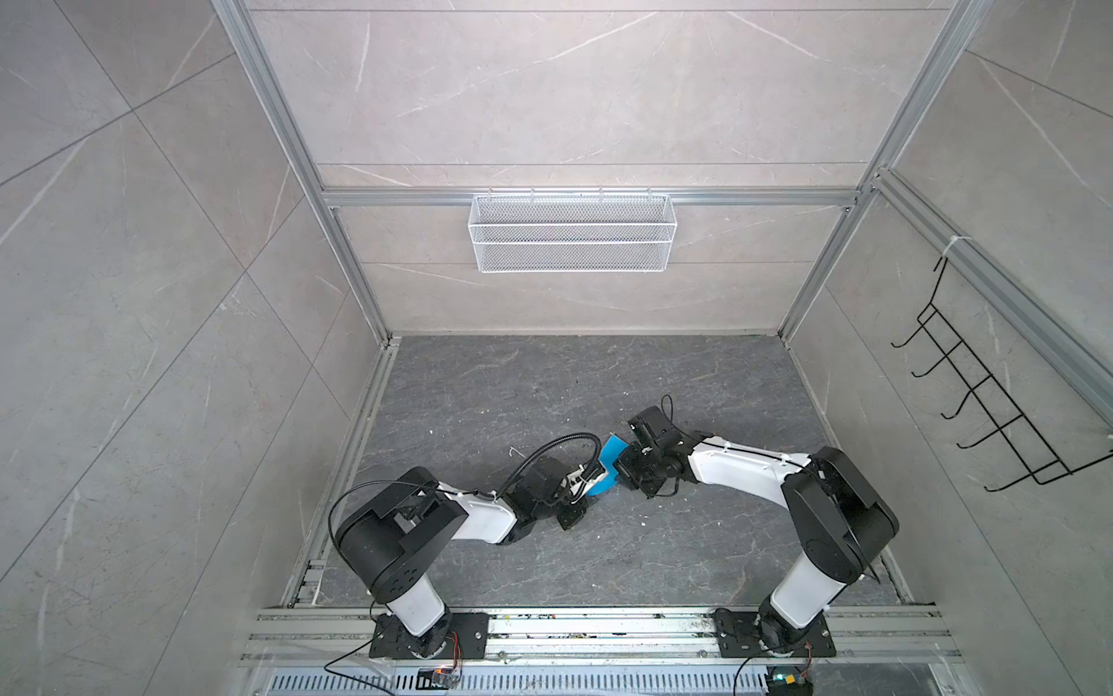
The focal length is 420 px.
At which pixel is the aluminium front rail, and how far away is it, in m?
(513, 637), 0.763 m
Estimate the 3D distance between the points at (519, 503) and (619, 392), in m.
0.47
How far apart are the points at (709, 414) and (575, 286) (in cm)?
48.5
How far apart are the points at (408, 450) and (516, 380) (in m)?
0.32
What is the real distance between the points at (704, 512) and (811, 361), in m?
0.59
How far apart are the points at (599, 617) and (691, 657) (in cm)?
17.0
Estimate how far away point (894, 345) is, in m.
0.83
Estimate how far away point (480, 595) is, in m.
0.80
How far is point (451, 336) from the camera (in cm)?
123.7
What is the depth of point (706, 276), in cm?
112.2
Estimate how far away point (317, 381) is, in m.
0.96
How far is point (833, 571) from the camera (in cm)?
48.4
